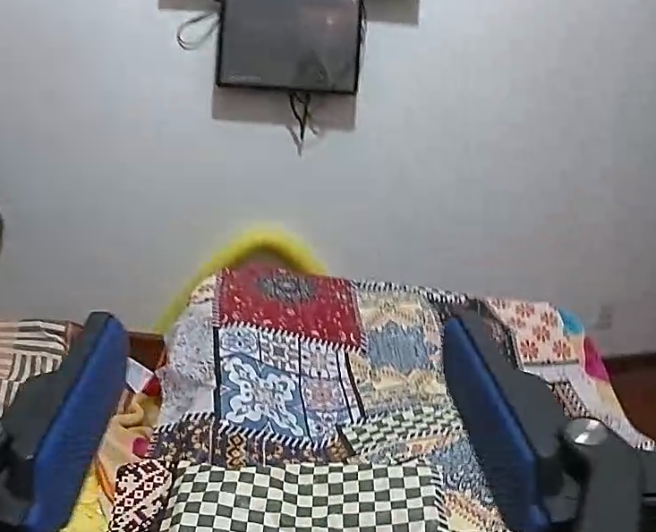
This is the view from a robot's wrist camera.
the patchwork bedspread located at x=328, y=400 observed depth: 80 centimetres
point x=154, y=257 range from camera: 164 centimetres
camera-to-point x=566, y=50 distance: 157 centimetres
